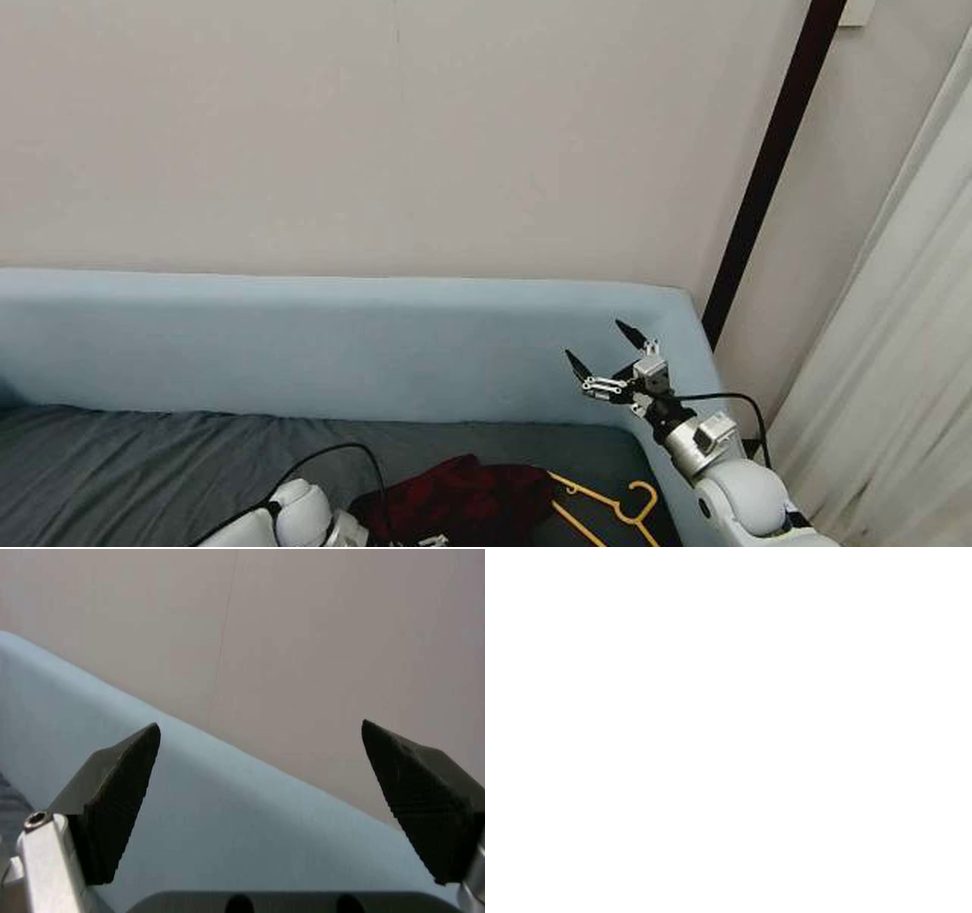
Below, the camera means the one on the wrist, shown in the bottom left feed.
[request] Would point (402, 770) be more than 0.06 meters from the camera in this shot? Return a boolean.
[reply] True
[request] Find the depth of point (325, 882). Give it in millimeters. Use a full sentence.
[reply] The distance between the lens and point (325, 882) is 368 millimeters.
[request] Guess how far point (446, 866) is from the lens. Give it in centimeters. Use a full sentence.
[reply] Point (446, 866) is at a depth of 7.7 centimeters.
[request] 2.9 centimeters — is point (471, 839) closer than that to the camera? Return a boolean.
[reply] False
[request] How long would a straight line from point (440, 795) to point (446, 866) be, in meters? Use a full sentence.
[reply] The actual distance between point (440, 795) and point (446, 866) is close to 0.017 meters.
